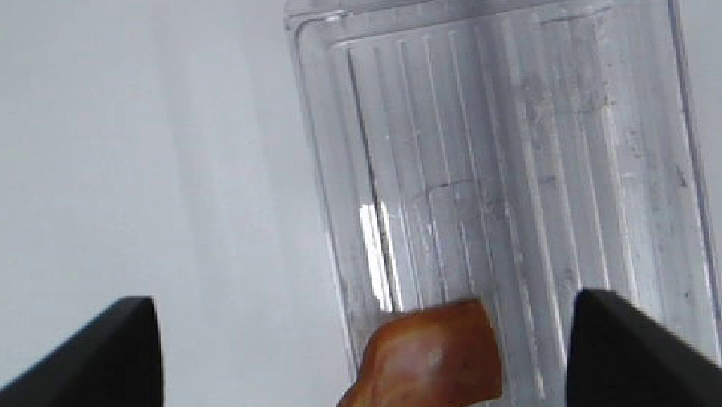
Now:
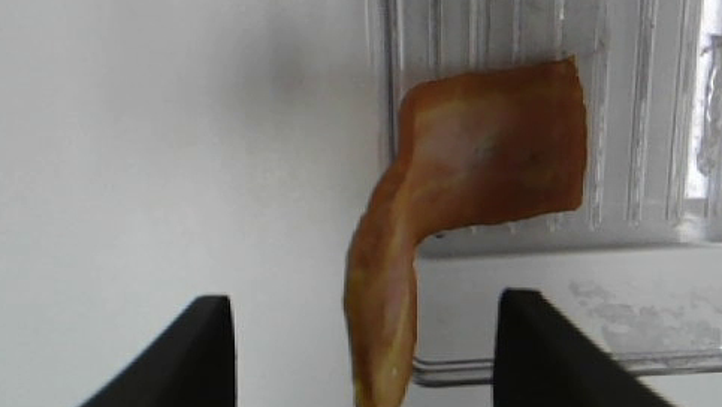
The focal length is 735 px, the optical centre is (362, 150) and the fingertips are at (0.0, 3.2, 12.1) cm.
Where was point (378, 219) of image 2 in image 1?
out of view
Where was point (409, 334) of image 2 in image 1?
out of view
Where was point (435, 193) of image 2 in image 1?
[404, 393]
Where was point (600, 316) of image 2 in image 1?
out of view
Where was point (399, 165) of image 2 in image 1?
[361, 381]
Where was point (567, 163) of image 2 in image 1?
[487, 367]
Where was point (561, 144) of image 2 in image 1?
[481, 354]
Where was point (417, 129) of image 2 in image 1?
[382, 354]
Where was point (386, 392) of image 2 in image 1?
out of view
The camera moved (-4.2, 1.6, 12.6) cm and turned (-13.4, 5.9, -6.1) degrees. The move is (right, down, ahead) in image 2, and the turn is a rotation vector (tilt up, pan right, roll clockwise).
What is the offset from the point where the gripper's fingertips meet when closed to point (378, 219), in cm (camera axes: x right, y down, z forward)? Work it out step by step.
In image 1: out of view, so can't triangulate
Depth ≈ 12.6 cm
Right of the camera = (x − centre x) × depth / focal length = (378 − 362) × 12.6 / 735 = 0.3 cm
Down from the camera = (y − centre y) × depth / focal length = (219 − 150) × 12.6 / 735 = 1.2 cm
From the fingertips = (right, down, depth) − fingertips = (0.3, 1.2, 12.6) − (0.0, 3.2, 12.1) = (0.3, -2.0, 0.5) cm
Would closing now pinch that exact spot? maybe
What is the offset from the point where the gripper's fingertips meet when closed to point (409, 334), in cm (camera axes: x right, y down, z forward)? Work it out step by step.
In image 1: out of view, so can't triangulate
Depth ≈ 14.3 cm
Right of the camera = (x − centre x) × depth / focal length = (409 − 362) × 14.3 / 735 = 0.9 cm
Down from the camera = (y − centre y) × depth / focal length = (334 − 150) × 14.3 / 735 = 3.6 cm
From the fingertips = (right, down, depth) − fingertips = (0.9, 3.6, 14.3) − (0.0, 3.2, 12.1) = (0.9, 0.4, 2.2) cm
Would closing now pinch that exact spot? no
